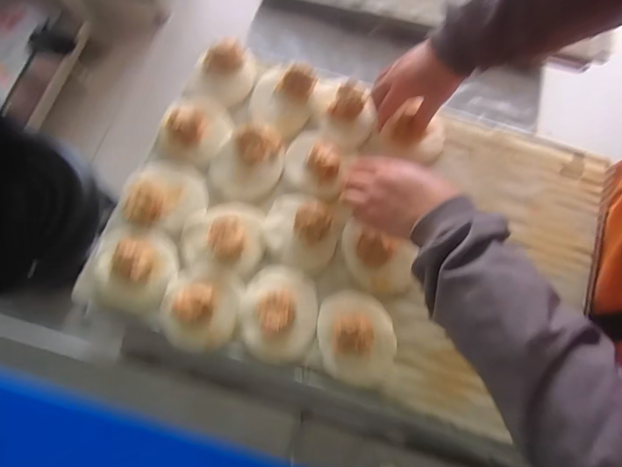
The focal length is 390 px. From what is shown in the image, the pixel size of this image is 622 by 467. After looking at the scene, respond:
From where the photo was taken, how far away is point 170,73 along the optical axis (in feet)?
6.12

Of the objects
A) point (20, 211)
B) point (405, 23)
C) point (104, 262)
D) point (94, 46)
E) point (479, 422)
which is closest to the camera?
point (479, 422)

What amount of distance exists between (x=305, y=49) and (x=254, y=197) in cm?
30.7

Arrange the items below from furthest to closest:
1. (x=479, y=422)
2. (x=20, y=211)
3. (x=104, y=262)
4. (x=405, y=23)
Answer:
(x=20, y=211)
(x=405, y=23)
(x=104, y=262)
(x=479, y=422)

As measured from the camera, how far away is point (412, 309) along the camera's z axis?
45.5cm

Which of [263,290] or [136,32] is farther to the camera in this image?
[136,32]

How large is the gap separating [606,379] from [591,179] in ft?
1.12

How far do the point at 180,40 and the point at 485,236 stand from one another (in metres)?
1.87

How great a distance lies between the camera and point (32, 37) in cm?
153.6

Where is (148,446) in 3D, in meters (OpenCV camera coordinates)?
(-0.250, 0.330, 0.633)

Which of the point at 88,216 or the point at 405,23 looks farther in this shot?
the point at 88,216

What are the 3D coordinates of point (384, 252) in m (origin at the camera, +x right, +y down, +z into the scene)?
(0.092, 0.023, 0.475)

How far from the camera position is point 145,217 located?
50.3 cm

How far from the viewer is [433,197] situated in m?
0.37

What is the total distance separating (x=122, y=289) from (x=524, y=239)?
1.638 ft

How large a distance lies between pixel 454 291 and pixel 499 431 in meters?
0.23

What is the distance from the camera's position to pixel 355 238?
1.583ft

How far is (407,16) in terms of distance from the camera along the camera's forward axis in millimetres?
626

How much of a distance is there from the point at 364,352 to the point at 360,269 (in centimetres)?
9.7

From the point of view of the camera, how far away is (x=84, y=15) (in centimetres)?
149.2

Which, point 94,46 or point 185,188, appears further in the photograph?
point 94,46

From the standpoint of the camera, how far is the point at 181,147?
0.54m

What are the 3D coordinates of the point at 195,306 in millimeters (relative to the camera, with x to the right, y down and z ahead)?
(-127, 82, 451)
